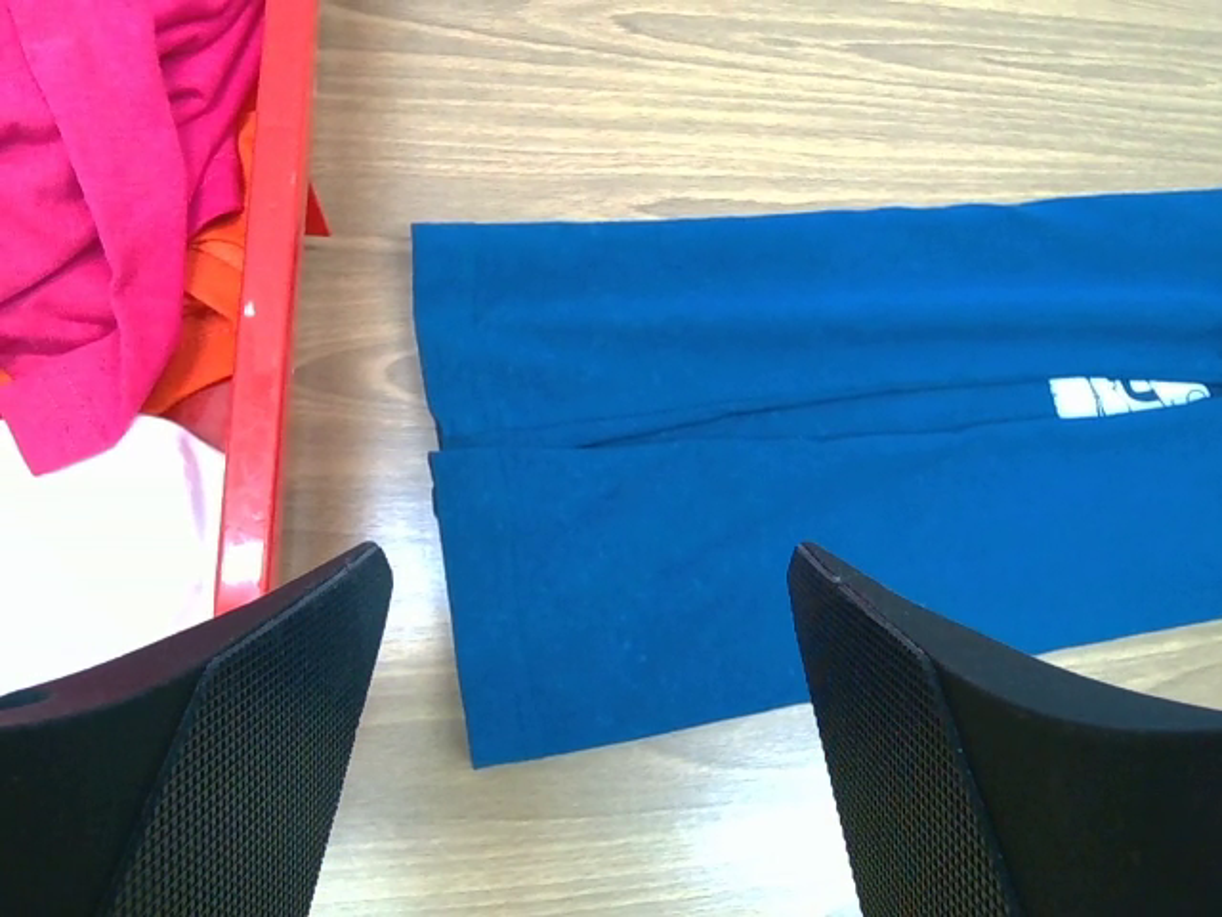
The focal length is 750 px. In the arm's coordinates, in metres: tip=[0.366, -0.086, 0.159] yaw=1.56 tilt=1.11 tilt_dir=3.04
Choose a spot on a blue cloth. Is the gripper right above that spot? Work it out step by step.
Blue cloth: at (673, 402)
Spot straight below the gripper: (536, 600)
Offset right in the image ≈ 0.053 m
Offset up in the image ≈ 0.080 m
Image right, in the arm's axes = (cos(yaw), sin(yaw)) = (cos(1.56), sin(1.56)) = (0.011, 1.000)
Image up, in the arm's axes = (-sin(yaw), cos(yaw)) = (-1.000, 0.011)
Move = offset right · image right + offset up · image up = 0.053 · (0.011, 1.000) + 0.080 · (-1.000, 0.011) = (-0.079, 0.054) m
Target = tip + move = (0.366, -0.086) + (-0.079, 0.054) = (0.287, -0.032) m
Length of the move = √((-0.079)² + 0.054²) = 0.096 m
Lined up (within 0.02 m)? 0.096 ≥ 0.02, so no
